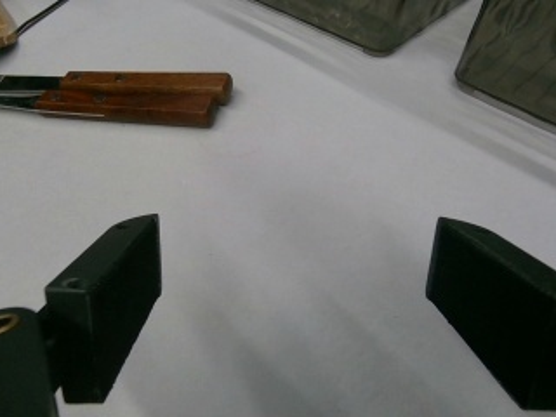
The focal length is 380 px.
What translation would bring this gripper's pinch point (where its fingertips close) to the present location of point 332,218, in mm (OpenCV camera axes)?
(20, -3, 42)

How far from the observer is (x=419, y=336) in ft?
0.41

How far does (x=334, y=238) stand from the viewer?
0.15 m

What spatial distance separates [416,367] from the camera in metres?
0.12

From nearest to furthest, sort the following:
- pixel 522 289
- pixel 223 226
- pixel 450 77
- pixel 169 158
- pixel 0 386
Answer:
pixel 0 386
pixel 522 289
pixel 223 226
pixel 169 158
pixel 450 77

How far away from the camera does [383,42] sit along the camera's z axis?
212 millimetres

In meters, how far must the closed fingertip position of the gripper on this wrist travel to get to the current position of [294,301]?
0.03

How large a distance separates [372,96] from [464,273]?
133 millimetres

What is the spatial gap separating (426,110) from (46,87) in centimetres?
20.6

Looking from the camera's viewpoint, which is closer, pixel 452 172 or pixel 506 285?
pixel 506 285

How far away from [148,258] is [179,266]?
5.9 centimetres

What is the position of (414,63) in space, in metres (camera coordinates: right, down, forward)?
(0.075, -0.081, 0.214)

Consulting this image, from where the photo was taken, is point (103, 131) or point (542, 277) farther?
point (103, 131)

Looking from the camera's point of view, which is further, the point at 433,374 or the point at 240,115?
the point at 240,115

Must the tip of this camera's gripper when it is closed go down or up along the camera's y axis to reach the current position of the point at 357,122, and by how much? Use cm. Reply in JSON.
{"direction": "up", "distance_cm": 4.9}

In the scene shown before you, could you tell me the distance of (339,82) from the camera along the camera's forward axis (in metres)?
0.21

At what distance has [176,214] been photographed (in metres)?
0.16

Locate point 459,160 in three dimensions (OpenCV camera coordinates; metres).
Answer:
(0.080, -0.021, 0.171)

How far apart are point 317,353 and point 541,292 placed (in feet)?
0.24

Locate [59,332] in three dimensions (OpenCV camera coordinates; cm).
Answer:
(-3.7, 2.1, 6.1)

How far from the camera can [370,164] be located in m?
0.17

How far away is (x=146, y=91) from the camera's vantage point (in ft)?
0.64

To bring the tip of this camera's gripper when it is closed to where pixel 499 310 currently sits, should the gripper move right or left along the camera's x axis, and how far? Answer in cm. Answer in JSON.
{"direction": "right", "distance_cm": 4.1}

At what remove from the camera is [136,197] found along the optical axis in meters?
0.17

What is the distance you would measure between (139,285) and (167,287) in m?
0.06

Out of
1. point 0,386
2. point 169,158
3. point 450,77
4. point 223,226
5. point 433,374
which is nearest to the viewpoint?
point 0,386

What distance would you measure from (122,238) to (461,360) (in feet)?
0.35
